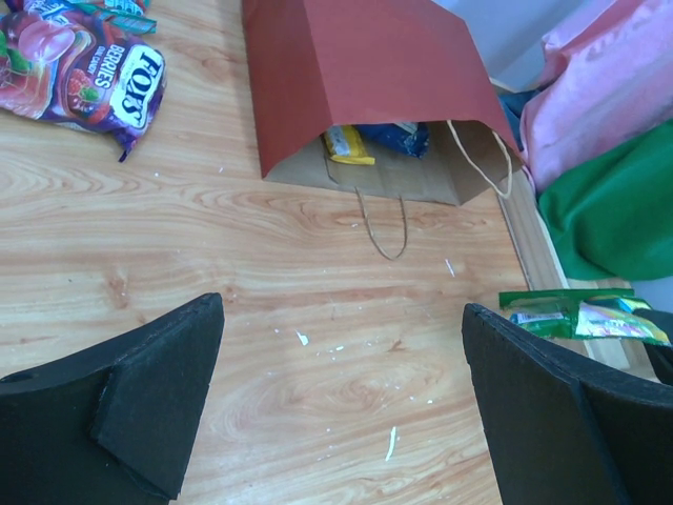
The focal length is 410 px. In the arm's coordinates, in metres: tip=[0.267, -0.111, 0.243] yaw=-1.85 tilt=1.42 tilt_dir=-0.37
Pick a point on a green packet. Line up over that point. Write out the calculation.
Green packet: at (578, 315)
Going straight down, the gripper lands at: (189, 401)
Gap right in the image: about 0.273 m
Gap up in the image: about 0.077 m
Image right, in the arm's axes = (cos(yaw), sin(yaw)) = (cos(-1.85), sin(-1.85)) = (-0.276, -0.961)
Image up, in the arm's axes = (-sin(yaw), cos(yaw)) = (0.961, -0.276)
Move = gap right * image right + gap up * image up = 0.273 * (-0.276, -0.961) + 0.077 * (0.961, -0.276) = (-0.001, -0.284) m
Target = tip + move = (0.267, -0.111) + (-0.001, -0.284) = (0.266, -0.395) m
Length of the move = sqrt((-0.001)^2 + (-0.284)^2) = 0.284 m
Lined up to begin with (within 0.02 m)? 0.284 >= 0.02, so no
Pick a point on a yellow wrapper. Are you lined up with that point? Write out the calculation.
Yellow wrapper: at (344, 142)
Going straight down, the gripper lands at: (189, 401)
Gap right in the image: about 0.117 m
Gap up in the image: about 0.319 m
Image right, in the arm's axes = (cos(yaw), sin(yaw)) = (cos(-1.85), sin(-1.85)) = (-0.276, -0.961)
Image up, in the arm's axes = (-sin(yaw), cos(yaw)) = (0.961, -0.276)
Move = gap right * image right + gap up * image up = 0.117 * (-0.276, -0.961) + 0.319 * (0.961, -0.276) = (0.274, -0.200) m
Target = tip + move = (0.267, -0.111) + (0.274, -0.200) = (0.541, -0.311) m
Length of the move = sqrt(0.274^2 + (-0.200)^2) = 0.339 m
Lined up (within 0.02 m)? 0.339 >= 0.02, so no
